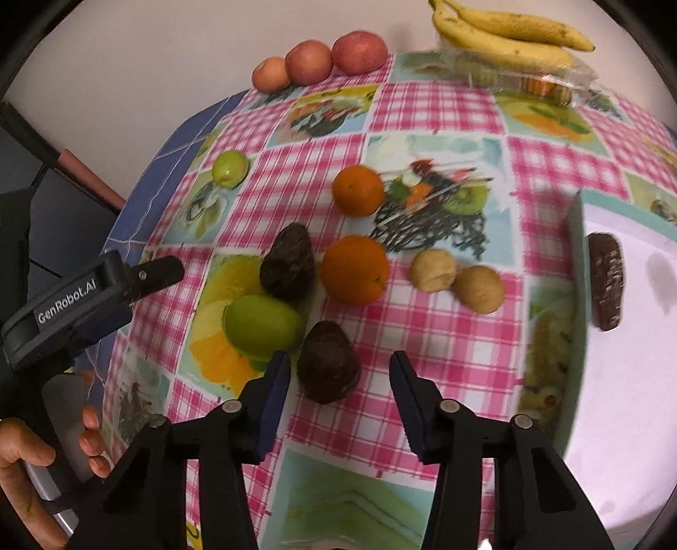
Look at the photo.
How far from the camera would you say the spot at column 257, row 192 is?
Roughly 23.4cm

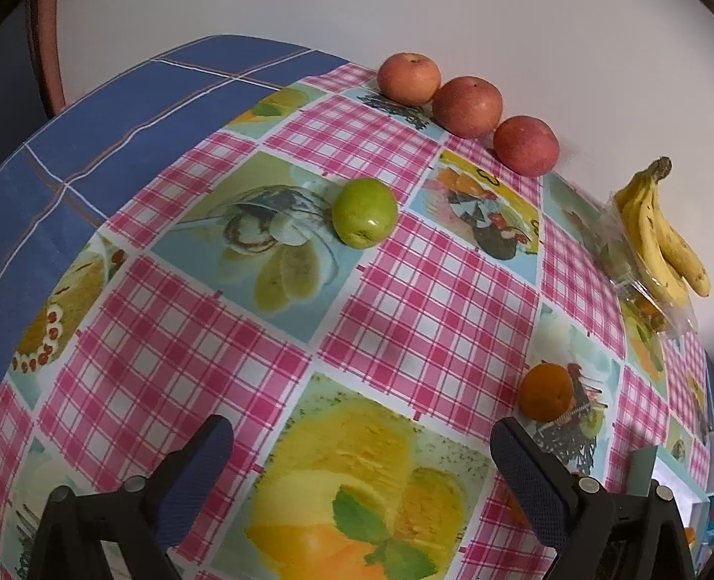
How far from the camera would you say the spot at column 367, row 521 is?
Roughly 12.1cm

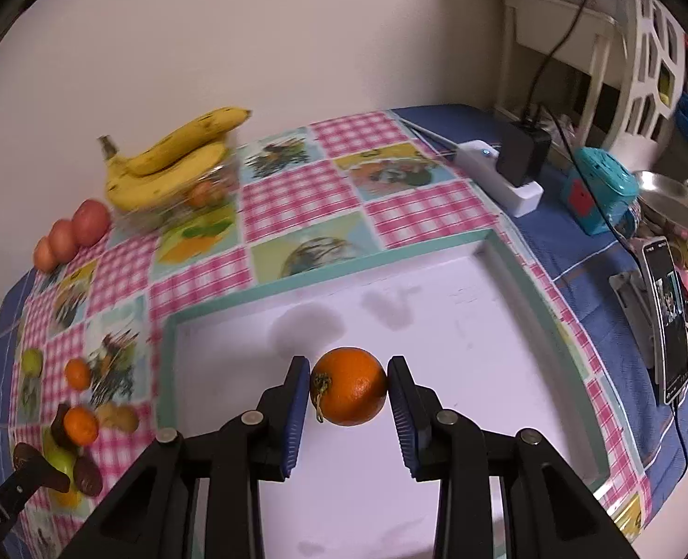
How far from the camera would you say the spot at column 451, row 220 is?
Roughly 26.6cm

